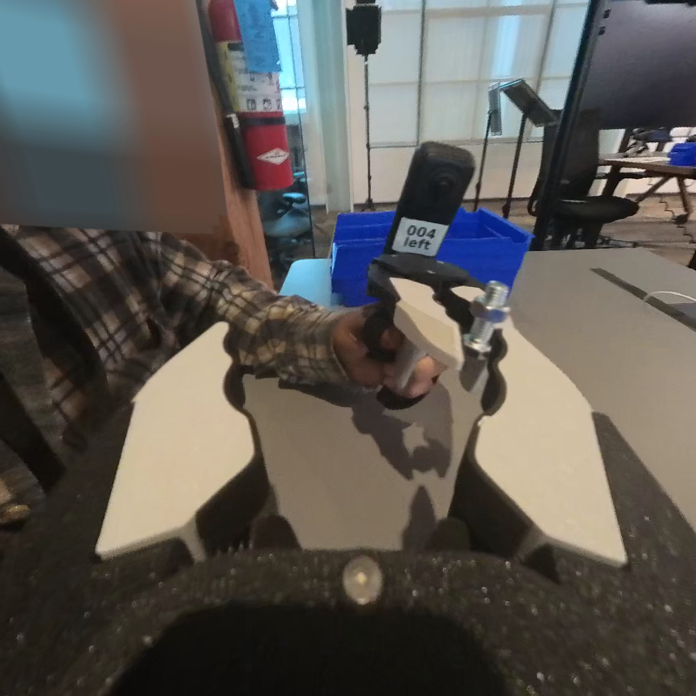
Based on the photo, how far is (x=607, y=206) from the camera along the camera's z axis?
2042 millimetres

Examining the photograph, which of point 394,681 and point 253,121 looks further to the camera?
point 253,121

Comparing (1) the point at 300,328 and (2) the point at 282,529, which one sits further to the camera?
(1) the point at 300,328

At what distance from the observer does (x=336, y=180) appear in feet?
14.260

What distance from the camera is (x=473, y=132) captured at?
4488 mm

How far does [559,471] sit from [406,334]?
0.124 meters

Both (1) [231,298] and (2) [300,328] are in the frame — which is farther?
(1) [231,298]

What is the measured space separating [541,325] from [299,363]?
1.111ft

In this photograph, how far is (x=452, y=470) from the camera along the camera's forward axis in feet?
0.893

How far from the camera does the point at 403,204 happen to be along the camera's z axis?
0.828ft

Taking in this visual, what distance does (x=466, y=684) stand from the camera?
40 mm

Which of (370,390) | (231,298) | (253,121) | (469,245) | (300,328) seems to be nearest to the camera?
(300,328)

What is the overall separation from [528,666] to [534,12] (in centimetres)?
594.6

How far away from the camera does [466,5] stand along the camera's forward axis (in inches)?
150.89

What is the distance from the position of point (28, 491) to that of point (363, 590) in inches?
8.42

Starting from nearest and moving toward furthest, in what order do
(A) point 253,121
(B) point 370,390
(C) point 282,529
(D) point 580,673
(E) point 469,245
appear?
1. (D) point 580,673
2. (C) point 282,529
3. (B) point 370,390
4. (E) point 469,245
5. (A) point 253,121

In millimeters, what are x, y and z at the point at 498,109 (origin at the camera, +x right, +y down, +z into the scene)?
(1069, -1687, 2322)

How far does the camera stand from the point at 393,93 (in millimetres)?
4276

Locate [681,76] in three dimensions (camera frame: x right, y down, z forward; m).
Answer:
(3.183, -2.590, 3.038)

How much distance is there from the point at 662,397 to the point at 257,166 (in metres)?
0.748

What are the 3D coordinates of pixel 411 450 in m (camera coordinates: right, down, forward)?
(0.056, 0.089, 0.292)

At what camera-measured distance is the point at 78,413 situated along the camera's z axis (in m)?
0.225

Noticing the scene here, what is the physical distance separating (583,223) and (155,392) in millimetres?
2655
